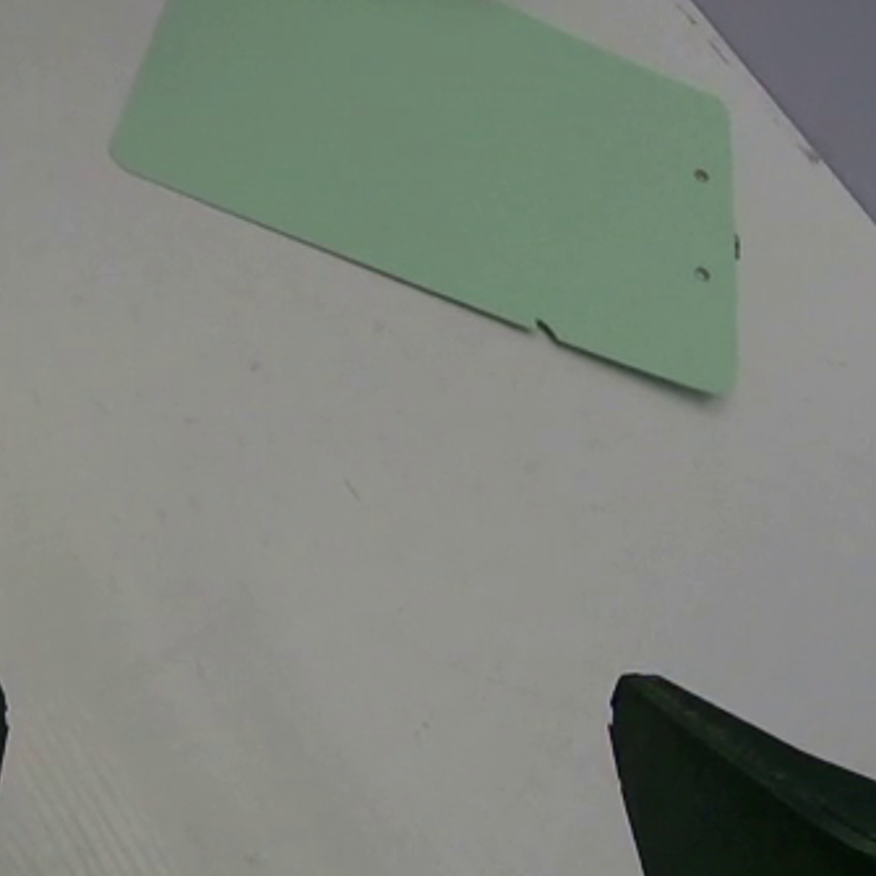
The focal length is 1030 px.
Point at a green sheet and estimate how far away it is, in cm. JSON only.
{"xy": [335, 92], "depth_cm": 48.8}
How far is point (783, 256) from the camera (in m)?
0.564
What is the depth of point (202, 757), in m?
0.338
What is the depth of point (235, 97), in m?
0.465
